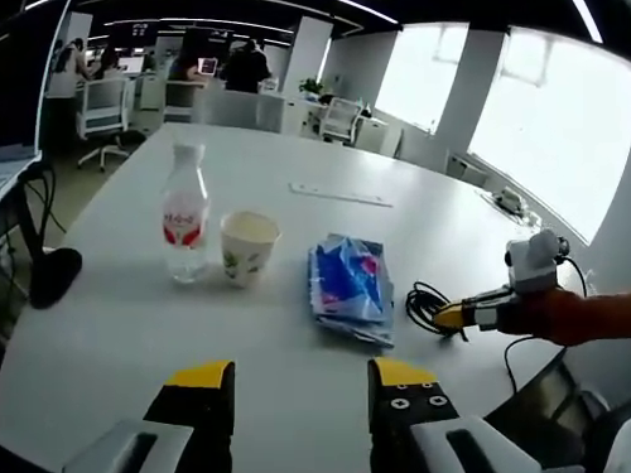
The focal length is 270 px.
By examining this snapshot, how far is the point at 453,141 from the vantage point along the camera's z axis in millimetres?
2762

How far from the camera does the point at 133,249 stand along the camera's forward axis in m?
0.322

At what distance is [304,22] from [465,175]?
4.813m

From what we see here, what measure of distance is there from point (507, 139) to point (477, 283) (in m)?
2.595

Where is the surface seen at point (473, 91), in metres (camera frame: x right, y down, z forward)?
(1.866, -1.704, 2.377)

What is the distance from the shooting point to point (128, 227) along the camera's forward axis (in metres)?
0.355

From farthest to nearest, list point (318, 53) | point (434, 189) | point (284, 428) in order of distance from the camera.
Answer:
point (318, 53) > point (434, 189) > point (284, 428)

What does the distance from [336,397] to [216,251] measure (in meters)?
0.260

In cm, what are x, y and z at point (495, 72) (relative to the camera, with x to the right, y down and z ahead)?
(203.2, -184.5, 204.7)

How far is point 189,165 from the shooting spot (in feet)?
0.781

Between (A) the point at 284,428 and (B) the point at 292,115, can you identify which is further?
(B) the point at 292,115

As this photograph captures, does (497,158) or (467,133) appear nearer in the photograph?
(497,158)

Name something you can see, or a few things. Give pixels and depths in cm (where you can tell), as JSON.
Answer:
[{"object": "thin white strip", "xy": [341, 193], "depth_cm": 68.9}, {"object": "white round table", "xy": [119, 350], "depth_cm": 20.1}, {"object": "blue plastic packet", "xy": [348, 283], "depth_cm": 33.0}, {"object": "white paper cup", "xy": [249, 246], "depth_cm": 29.0}, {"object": "coiled black cable", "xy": [425, 303]}, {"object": "clear water bottle", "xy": [184, 213]}]

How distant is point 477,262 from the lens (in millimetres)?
593

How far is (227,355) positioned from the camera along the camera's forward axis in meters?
0.245

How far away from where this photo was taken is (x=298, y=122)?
3262 mm

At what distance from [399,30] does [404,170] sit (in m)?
4.167

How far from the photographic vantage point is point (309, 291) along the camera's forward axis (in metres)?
0.354
